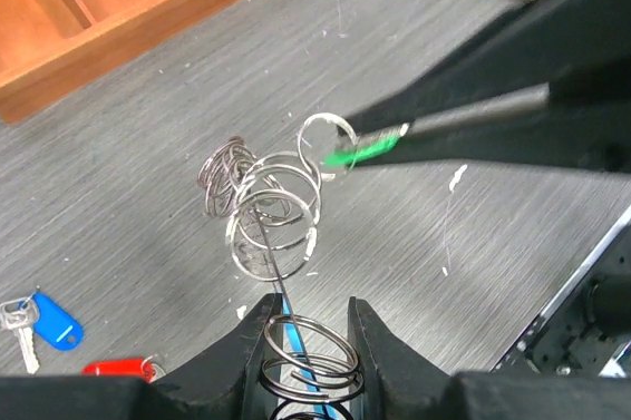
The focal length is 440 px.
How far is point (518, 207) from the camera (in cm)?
42.7
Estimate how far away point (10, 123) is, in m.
0.310
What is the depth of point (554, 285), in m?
0.428
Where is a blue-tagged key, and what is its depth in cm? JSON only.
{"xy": [56, 325], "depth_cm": 30.3}
